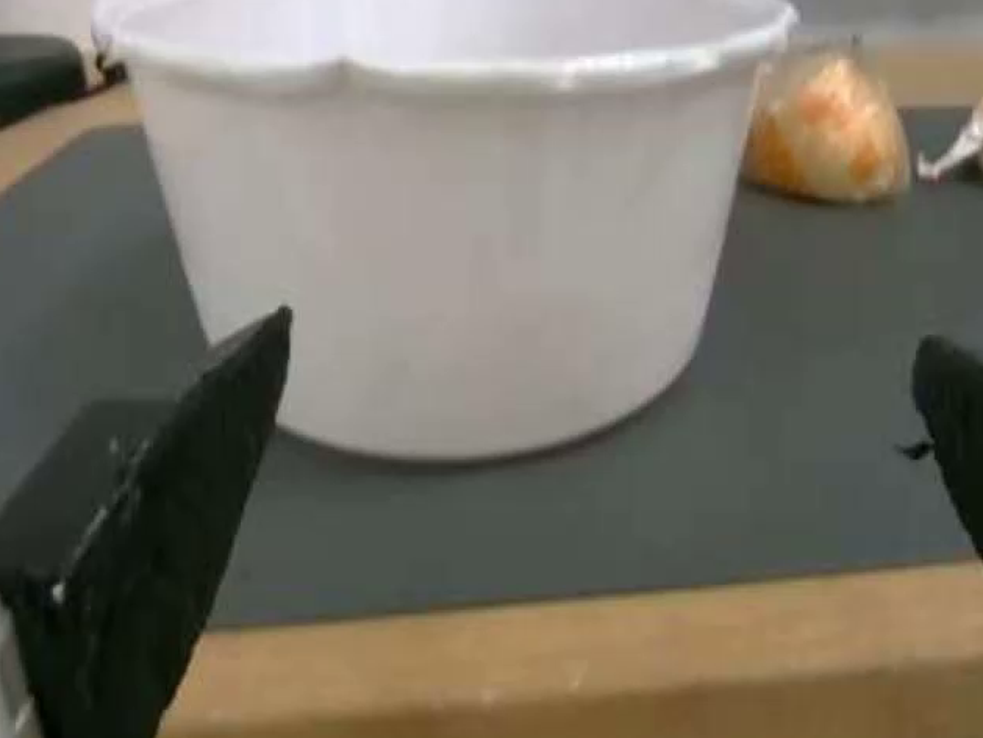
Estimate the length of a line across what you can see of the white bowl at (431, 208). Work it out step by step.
Actual span ≈ 17.2 cm
Edges: (169, 211), (730, 205)
Span in the image = √((730 − 169)² + (211 − 205)²) = 561 px
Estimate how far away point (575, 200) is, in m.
0.201
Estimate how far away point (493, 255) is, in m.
0.202
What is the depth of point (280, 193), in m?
0.198
